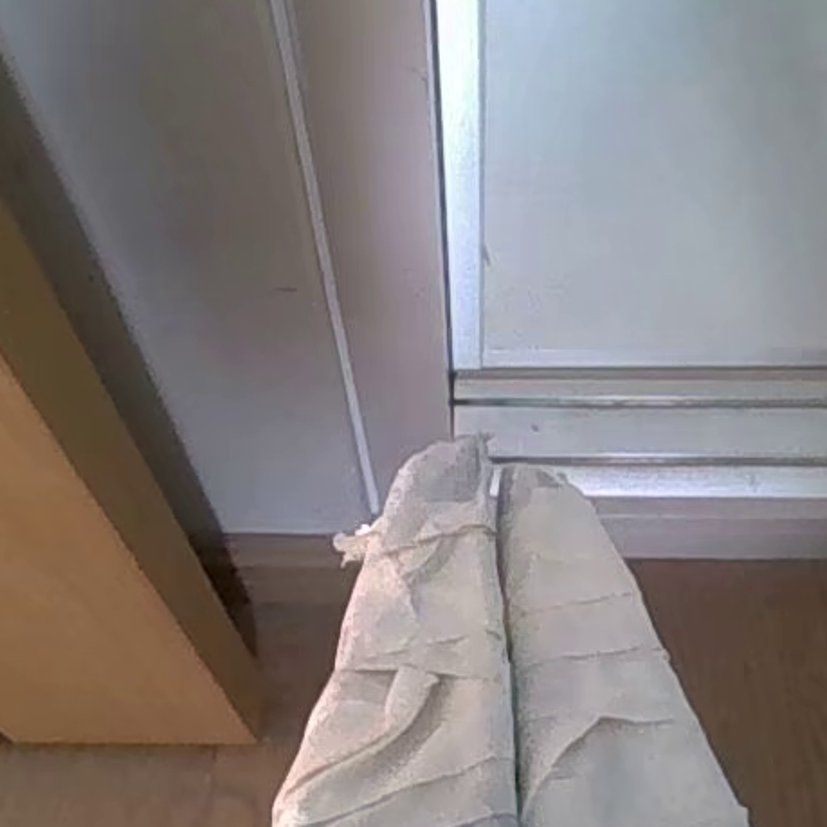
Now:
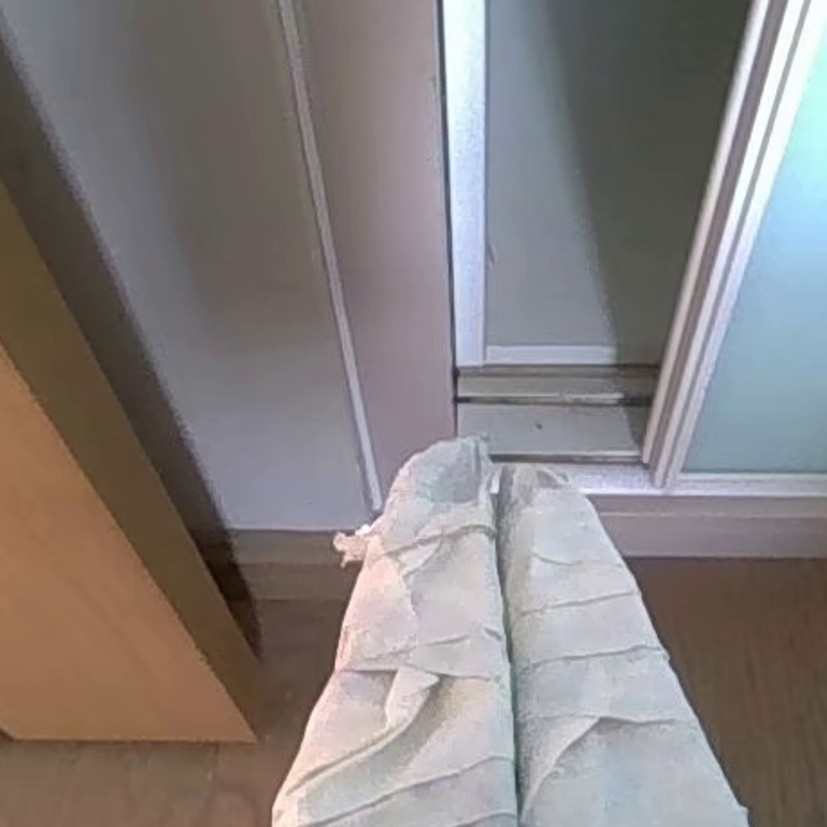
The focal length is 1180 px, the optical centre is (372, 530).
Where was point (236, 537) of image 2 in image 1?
[233, 541]
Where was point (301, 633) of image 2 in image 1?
[299, 635]
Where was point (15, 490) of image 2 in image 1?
[12, 495]
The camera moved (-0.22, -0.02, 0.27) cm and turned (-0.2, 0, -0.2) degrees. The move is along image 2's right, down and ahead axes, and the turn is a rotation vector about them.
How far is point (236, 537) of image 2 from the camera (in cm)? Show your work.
Match in image 1: (233, 541)
Lens distortion: small
Without the rotation = (233, 541) rotated by (0.2, 0, 0.2) degrees = (233, 536)
Parallax in x = 233 - 236 = -3 px, too small to triangulate
Depth ~ 77.8 cm
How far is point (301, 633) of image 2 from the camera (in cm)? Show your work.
Match in image 1: (299, 635)
Lens distortion: small
Without the rotation = (299, 635) rotated by (0.2, 0, 0.2) degrees = (299, 631)
Parallax in x = 299 - 301 = -2 px, too small to triangulate
Depth ~ 82.5 cm
